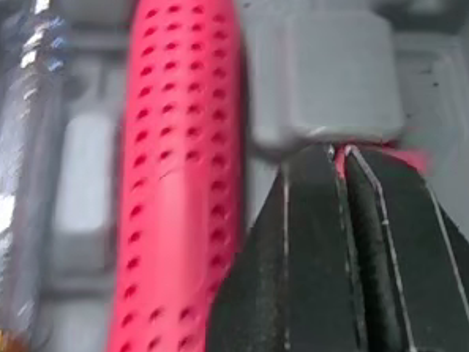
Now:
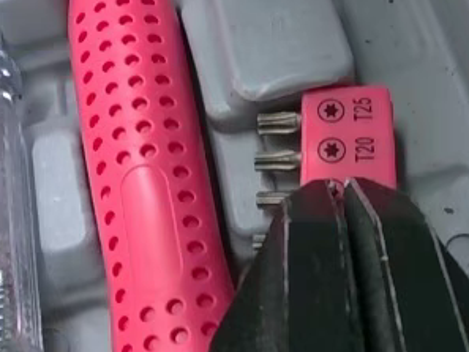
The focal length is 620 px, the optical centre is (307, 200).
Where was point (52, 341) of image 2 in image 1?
[38, 323]
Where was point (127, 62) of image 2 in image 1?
[190, 68]
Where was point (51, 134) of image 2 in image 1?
[90, 115]
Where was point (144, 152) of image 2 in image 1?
[187, 157]
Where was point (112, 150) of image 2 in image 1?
[155, 147]
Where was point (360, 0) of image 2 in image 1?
[408, 76]
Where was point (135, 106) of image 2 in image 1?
[187, 112]
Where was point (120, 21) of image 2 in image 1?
[192, 28]
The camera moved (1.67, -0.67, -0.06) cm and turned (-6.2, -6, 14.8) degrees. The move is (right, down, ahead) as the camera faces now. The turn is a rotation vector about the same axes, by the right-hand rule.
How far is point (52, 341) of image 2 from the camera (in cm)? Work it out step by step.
Match in image 1: (38, 323)
Lens distortion: small
Corrected for the turn = (38, 323) rotated by (6.2, 6, -14.8) degrees = (145, 305)
Disparity in x = 145 - 52 = 93 px
Pixels from centre = 145 - 307 = -162 px
Depth = (focal length * move right - pixels from centre * move ahead) / disparity = (620 * 1.67 - (-162) * (-0.06)) / 93 = (1035.4 - 9.72) / 93 = 1025.68 / 93 = 11.0 cm
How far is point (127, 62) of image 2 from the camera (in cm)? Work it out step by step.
Match in image 1: (190, 68)
Lens distortion: small
Corrected for the turn = (190, 68) rotated by (6.2, 6, -14.8) degrees = (215, 26)
Disparity in x = 215 - 127 = 88 px
Pixels from centre = 215 - 307 = -92 px
Depth = (focal length * move right - pixels from centre * move ahead) / disparity = (620 * 1.67 - (-92) * (-0.06)) / 88 = (1035.4 - 5.52) / 88 = 1029.88 / 88 = 11.7 cm
